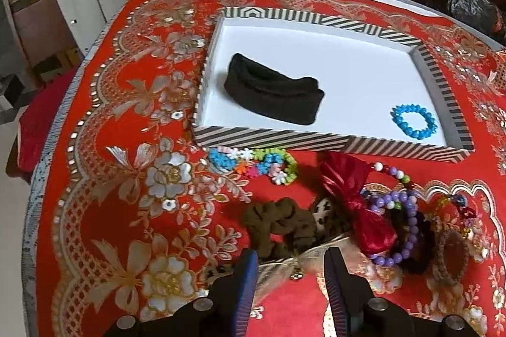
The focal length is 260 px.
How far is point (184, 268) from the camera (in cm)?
20.4
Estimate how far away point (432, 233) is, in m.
0.25
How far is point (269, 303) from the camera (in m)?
0.20
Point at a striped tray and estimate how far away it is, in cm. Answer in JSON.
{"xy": [391, 69], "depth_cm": 35.1}
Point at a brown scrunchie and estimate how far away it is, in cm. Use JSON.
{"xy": [283, 218], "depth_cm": 20.6}
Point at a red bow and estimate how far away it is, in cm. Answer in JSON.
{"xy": [344, 172], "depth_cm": 24.5}
